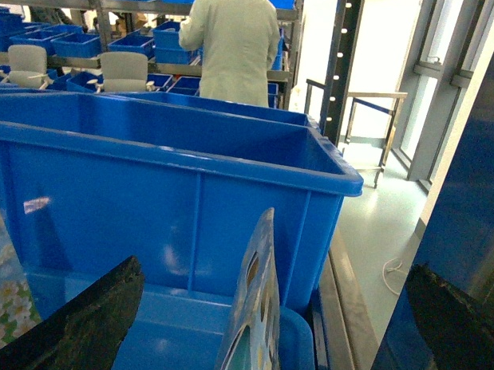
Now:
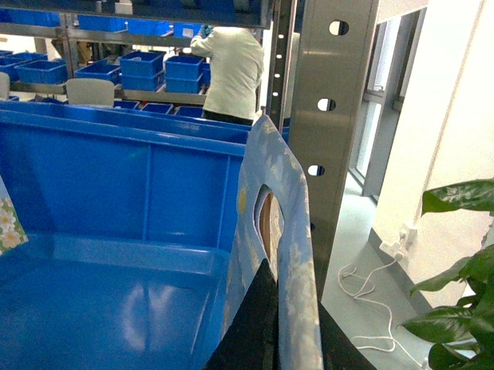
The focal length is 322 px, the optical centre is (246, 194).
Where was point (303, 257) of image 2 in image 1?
moved
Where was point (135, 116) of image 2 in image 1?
[174, 109]
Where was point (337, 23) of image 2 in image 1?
out of view
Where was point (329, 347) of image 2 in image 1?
on the gripper
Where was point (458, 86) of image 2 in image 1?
out of view
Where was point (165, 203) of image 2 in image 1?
[217, 245]
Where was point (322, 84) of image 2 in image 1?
out of view
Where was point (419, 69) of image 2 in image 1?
out of view
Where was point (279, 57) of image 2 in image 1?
[344, 32]
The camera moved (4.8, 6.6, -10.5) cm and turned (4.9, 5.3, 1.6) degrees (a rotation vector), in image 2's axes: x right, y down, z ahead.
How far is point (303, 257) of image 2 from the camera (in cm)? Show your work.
Match in image 1: it moved, so can't triangulate
Estimated depth ≈ 7.4 cm
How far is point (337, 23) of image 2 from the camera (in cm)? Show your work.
Match in image 1: out of view, so can't triangulate
Estimated depth ≈ 21.8 cm
